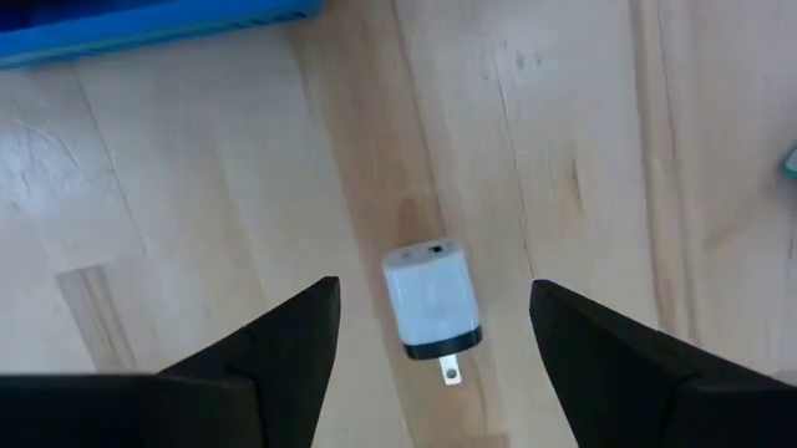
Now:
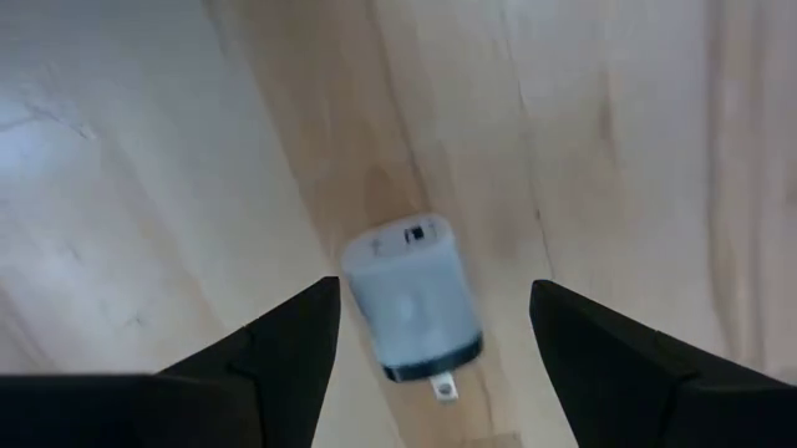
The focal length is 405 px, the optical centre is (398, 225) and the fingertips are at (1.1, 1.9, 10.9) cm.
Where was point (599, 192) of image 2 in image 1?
[571, 229]
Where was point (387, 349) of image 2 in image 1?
[409, 329]
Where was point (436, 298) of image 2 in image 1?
[449, 292]
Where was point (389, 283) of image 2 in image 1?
[414, 281]
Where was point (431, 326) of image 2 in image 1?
[442, 316]
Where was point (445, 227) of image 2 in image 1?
[458, 246]
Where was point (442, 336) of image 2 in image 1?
[451, 324]
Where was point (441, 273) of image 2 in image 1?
[453, 277]
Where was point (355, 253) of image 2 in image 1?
[390, 259]
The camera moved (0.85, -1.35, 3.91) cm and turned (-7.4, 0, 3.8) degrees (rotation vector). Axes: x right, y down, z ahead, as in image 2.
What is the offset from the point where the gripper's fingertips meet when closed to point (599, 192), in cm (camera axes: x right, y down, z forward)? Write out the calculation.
Same point in image 1: (571, 229)
Lens distortion: small
Without the rotation = (571, 229) rotated by (7.4, 0, -3.8) degrees = (571, 165)
Disparity in x = 571 - 599 = -28 px
Pixels from centre = 571 - 398 = 173 px
Depth = (focal length * move right - pixels from centre * move ahead) / disparity = (405 * 0.85 - 173 * 3.91) / (-28) = (344.25 - 676.43) / (-28) = -332.18 / (-28) = 11.9 cm
Right of the camera = (x - centre x) * depth / focal length = (599 - 398) * 11.9 / 405 = 5.9 cm
Down from the camera = (y - centre y) * depth / focal length = (192 - 225) * 11.9 / 405 = -1.0 cm
Offset = (right, down, depth) - fingertips = (5.9, -1.0, 11.9) - (1.1, 1.9, 10.9) = (4.8, -2.9, 1.0) cm
Is that point where the fingertips would close? no
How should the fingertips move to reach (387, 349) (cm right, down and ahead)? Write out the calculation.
Same point in image 1: (409, 329)
Lens distortion: small
Without the rotation = (409, 329) rotated by (7.4, 0, -3.8) degrees = (414, 274)
Disparity in y = 274 - 349 = -75 px
Pixels from centre = 274 - 225 = 49 px
Depth = (focal length * move down - pixels from centre * move ahead) / disparity = (405 * (-1.35) - 49 * 3.91) / (-75) = (-546.75 - 191.59) / (-75) = -738.34 / (-75) = 9.8 cm
Right of the camera = (x - centre x) * depth / focal length = (387 - 398) * 9.8 / 405 = -0.3 cm
Down from the camera = (y - centre y) * depth / focal length = (349 - 225) * 9.8 / 405 = 3.0 cm
Offset = (right, down, depth) - fingertips = (-0.3, 3.0, 9.8) - (1.1, 1.9, 10.9) = (-1.4, 1.1, -1.1) cm
Is that point where the fingertips would close? yes
